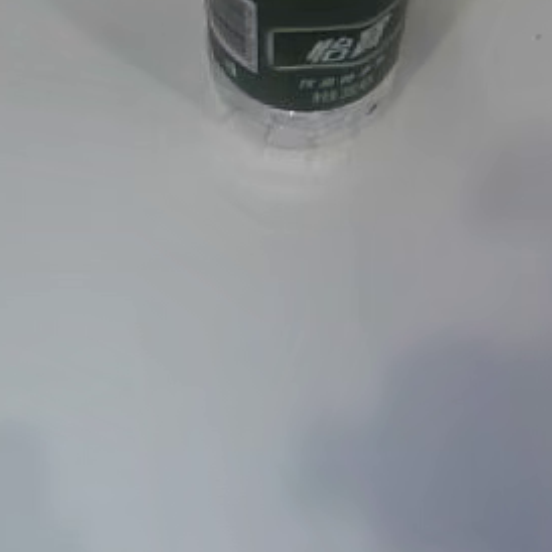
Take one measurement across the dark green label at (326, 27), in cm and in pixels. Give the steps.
Actual size ≈ 5.5 cm
Opposite edges: (208, 20), (401, 33)
Size in the image = √((401 - 208)² + (33 - 20)²) = 193 px
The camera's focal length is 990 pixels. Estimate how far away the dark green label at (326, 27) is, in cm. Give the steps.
Distance from the camera = focal length · actual size / size in the image = 990 · 5.5 / 193 = 28.2 cm
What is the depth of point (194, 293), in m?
0.313
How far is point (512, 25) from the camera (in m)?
0.341
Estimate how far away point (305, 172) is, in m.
0.325
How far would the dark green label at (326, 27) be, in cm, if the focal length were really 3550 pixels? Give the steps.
Distance from the camera = focal length · actual size / size in the image = 3550 · 5.5 / 193 = 101.2 cm
